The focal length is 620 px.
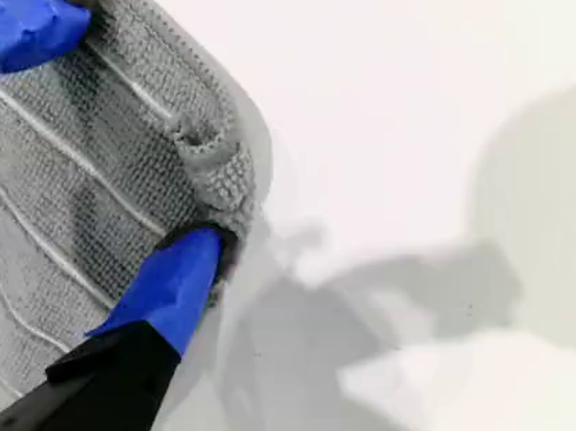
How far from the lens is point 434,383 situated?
5.66 inches

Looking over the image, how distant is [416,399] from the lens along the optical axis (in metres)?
0.15

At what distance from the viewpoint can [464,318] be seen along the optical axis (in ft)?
0.45

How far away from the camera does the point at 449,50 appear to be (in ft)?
0.40

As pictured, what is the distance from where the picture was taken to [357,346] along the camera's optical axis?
0.486ft

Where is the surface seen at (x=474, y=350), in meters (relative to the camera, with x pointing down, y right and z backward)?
(0.029, 0.040, -0.138)

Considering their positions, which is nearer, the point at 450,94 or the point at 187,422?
the point at 450,94

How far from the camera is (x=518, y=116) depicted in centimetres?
12.0

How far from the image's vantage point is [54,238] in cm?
17.5

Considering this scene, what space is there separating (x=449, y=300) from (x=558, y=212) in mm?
29

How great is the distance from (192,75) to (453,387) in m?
0.09

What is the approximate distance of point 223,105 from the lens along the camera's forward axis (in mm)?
139

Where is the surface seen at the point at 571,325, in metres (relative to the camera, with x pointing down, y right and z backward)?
(0.022, 0.056, -0.130)

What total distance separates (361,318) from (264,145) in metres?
0.04

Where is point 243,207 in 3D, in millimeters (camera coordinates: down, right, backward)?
(-2, -10, -147)

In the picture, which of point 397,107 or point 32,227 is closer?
point 397,107

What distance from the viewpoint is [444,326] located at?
0.14m

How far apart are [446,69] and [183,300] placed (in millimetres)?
68

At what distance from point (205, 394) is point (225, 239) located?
47mm

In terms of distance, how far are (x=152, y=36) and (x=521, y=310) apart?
100 mm
